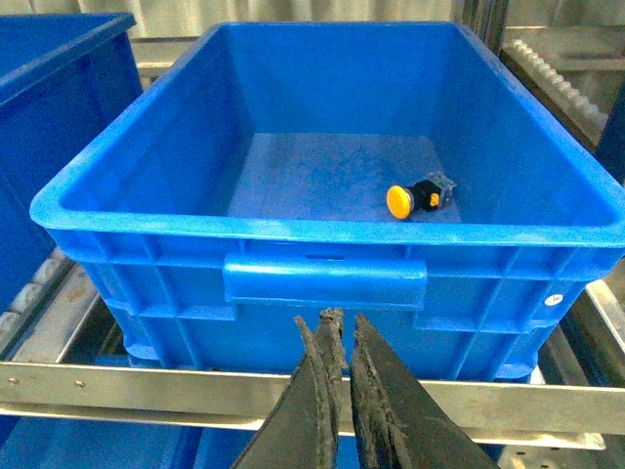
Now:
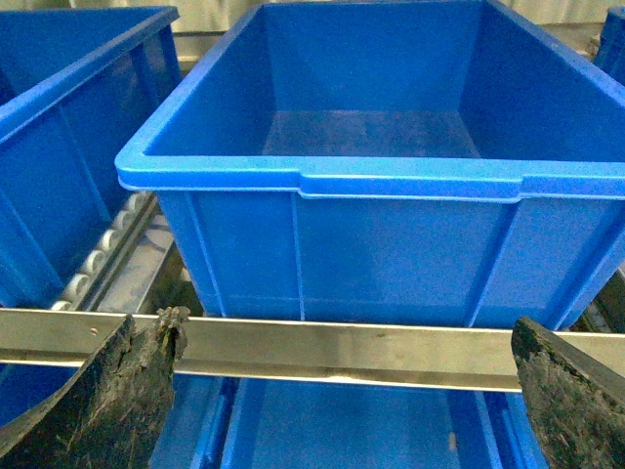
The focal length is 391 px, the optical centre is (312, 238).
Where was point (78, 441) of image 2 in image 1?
on the gripper
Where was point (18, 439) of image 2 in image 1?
on the gripper
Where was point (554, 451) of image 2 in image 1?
on the gripper
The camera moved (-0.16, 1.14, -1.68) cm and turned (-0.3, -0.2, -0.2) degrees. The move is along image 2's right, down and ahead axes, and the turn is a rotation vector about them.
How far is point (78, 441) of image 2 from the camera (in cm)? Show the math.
Match in image 1: it moves with the camera, so can't triangulate
Depth by eye: about 6.4 cm
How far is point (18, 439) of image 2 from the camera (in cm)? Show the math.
Match in image 1: it moves with the camera, so can't triangulate
Depth by eye: about 6.0 cm
